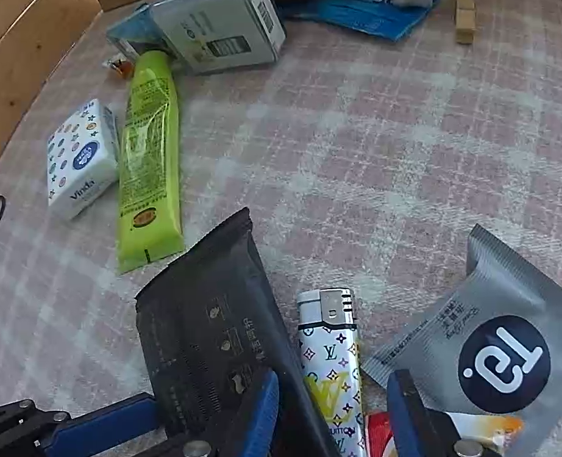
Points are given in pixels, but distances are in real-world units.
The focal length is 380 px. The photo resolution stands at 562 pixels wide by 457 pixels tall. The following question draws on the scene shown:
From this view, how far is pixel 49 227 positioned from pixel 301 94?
199 millimetres

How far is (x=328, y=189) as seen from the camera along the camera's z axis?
170mm

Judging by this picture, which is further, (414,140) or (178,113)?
(178,113)

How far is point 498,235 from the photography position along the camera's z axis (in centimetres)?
13.5

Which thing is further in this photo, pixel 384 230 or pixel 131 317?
pixel 131 317

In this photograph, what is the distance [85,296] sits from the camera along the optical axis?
0.658ft

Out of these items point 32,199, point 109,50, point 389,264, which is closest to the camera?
point 389,264

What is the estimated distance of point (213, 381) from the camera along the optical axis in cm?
13.6

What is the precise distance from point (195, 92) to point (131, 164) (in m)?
0.064

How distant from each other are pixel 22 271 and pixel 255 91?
214mm

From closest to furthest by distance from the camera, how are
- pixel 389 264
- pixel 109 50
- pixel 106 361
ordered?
1. pixel 389 264
2. pixel 106 361
3. pixel 109 50

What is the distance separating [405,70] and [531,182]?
9.1cm

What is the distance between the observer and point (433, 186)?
0.153 metres

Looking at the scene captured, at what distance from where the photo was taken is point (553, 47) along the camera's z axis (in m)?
0.162

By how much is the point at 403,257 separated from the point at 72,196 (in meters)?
0.197

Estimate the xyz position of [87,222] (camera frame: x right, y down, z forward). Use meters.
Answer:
(-0.128, -0.008, 0.224)

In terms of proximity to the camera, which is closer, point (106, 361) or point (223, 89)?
point (106, 361)

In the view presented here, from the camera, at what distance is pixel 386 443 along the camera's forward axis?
0.116 m

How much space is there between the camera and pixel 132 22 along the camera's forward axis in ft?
0.713

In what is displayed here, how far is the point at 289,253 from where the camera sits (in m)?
0.164

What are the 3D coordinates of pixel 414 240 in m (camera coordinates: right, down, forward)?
(0.054, 0.004, 0.147)

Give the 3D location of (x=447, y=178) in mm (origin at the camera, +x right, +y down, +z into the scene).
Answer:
(72, -24, 152)

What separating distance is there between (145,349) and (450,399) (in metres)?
0.133
